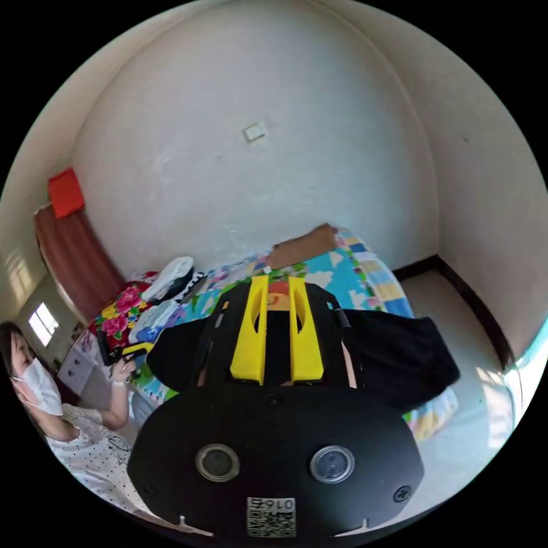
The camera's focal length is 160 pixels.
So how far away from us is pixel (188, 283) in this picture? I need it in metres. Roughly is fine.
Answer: 1.21m.
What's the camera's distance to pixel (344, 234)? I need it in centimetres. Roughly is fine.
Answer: 93cm.
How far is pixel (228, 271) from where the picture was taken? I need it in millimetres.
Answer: 1332mm.
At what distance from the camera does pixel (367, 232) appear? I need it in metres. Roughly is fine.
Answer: 1.11m.
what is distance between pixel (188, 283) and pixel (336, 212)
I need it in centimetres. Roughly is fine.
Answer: 128cm.
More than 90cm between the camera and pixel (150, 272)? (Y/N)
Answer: Y.
